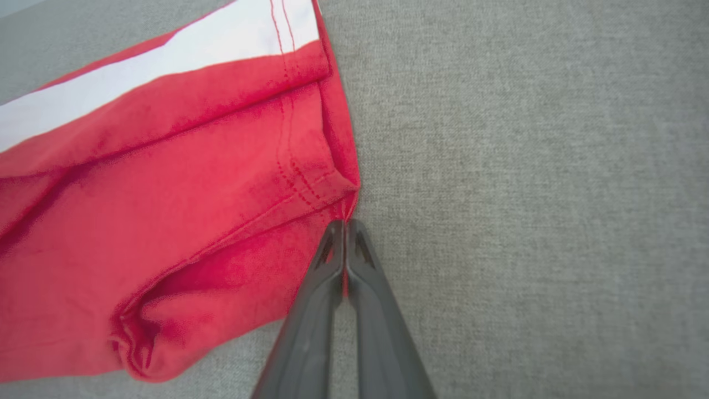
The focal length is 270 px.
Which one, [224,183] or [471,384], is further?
[224,183]

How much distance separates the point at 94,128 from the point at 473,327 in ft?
0.553

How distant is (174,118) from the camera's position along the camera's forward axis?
4.54 inches

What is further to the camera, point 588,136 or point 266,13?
point 266,13

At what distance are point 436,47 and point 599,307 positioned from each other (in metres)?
0.112

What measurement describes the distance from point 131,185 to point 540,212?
0.168m

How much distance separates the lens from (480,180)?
3.83 inches

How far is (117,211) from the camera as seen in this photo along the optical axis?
121 millimetres

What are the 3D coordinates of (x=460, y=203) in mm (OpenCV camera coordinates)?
(38, 2, 97)

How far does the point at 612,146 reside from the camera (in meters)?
0.092

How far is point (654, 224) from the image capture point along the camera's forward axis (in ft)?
0.274

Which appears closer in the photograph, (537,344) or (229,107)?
(537,344)

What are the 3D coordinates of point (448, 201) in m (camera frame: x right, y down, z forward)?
(0.034, 0.001, 0.098)

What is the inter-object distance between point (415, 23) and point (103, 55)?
19.3cm

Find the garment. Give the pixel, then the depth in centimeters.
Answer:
(194,194), 11.2 centimeters

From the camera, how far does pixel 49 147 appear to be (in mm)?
121

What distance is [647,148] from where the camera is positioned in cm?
9.0

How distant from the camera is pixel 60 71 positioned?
0.172 m
